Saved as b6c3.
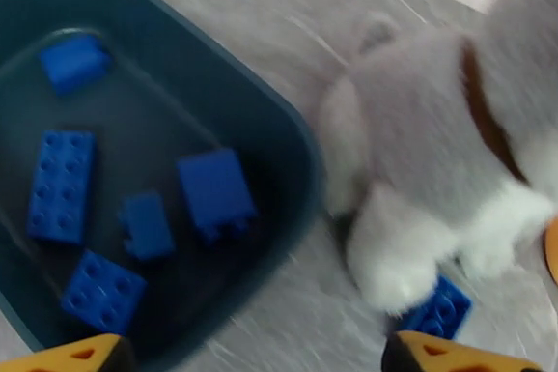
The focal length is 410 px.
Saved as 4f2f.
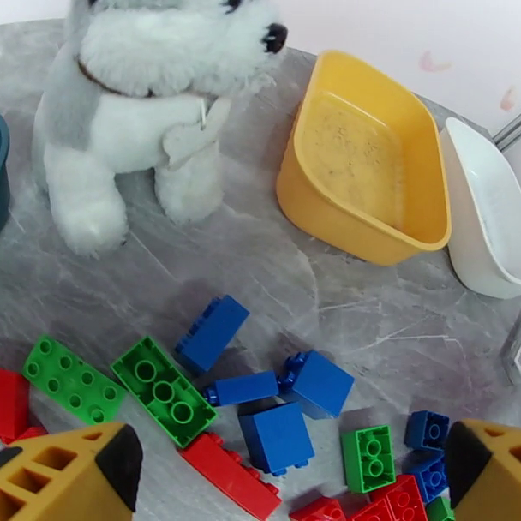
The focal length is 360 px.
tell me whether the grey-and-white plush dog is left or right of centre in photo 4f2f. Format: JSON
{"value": "left"}
